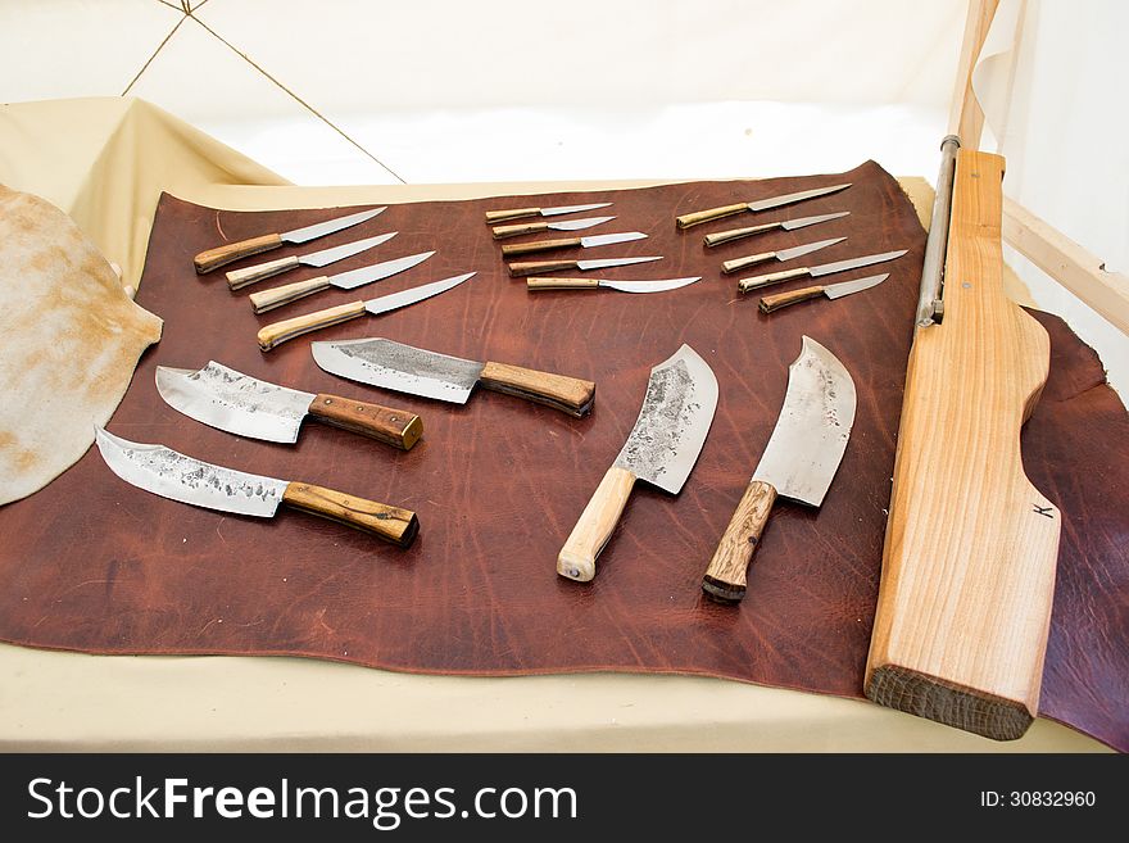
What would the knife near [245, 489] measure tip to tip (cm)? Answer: ~26.8 centimeters
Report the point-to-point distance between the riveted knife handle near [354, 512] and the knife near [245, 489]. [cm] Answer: ~10.3 centimeters
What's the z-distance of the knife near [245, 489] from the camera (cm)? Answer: ~100.1 centimeters
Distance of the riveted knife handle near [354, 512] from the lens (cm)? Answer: ~96.7 centimeters
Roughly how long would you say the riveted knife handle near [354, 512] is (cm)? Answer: ~11.2 centimeters
